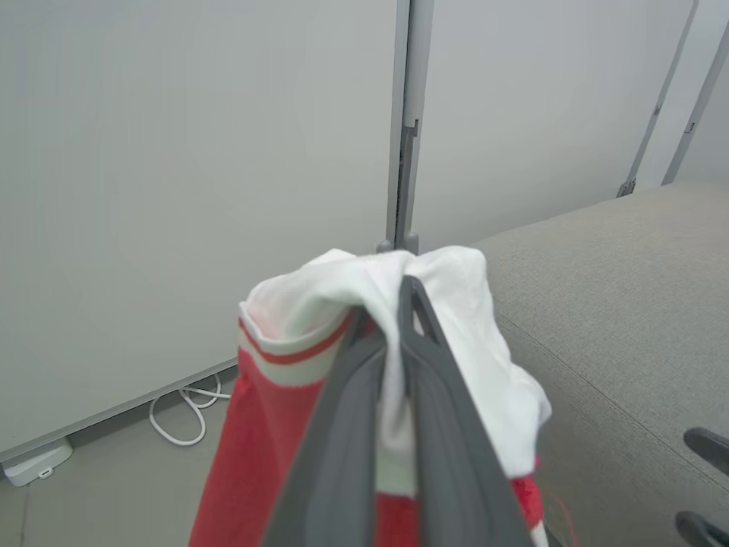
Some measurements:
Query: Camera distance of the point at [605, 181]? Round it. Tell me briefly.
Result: Roughly 122 centimetres from the viewpoint.
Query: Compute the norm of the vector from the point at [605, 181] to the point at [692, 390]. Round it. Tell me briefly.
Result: I get 111 centimetres.
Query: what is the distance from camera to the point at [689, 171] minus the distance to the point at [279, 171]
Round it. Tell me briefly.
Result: It's 47 centimetres deeper.
